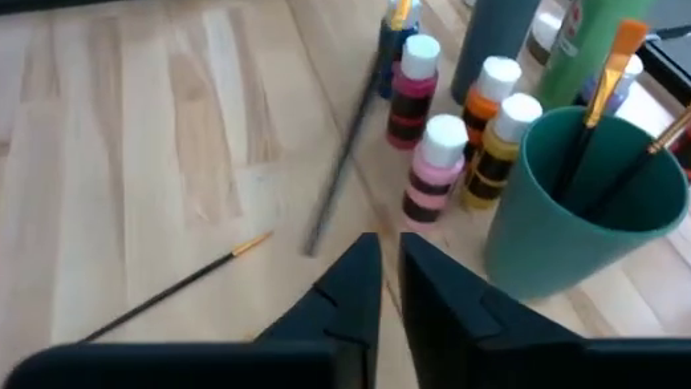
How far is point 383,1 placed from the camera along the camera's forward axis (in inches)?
20.22

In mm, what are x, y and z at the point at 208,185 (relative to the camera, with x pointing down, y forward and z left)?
(-8, 354, 111)

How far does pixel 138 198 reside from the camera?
345 mm

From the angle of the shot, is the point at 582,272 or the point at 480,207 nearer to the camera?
the point at 582,272

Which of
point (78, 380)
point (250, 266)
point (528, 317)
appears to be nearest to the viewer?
point (78, 380)

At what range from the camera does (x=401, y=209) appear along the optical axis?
1.140ft

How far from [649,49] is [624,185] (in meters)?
0.300

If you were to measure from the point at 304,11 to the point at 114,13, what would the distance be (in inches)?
8.33

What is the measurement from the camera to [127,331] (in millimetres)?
288

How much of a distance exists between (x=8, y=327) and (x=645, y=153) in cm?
40.3

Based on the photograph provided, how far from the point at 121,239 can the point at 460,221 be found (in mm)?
259

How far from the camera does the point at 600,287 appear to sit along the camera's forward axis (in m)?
0.313

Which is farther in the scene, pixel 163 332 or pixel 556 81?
pixel 556 81

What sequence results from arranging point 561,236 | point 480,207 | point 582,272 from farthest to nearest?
point 480,207
point 582,272
point 561,236

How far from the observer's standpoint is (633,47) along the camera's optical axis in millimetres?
217

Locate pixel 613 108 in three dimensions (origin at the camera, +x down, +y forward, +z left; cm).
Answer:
(-6.7, 32.7, -21.0)

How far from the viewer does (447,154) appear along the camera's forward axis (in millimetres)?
262

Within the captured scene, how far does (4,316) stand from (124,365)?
33.6cm

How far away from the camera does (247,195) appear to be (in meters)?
0.350

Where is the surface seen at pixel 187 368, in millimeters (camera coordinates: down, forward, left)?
(14, 34, 12)

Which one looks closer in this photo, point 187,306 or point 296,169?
point 187,306

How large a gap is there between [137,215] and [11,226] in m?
0.091

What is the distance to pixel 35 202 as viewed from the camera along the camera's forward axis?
0.340 metres
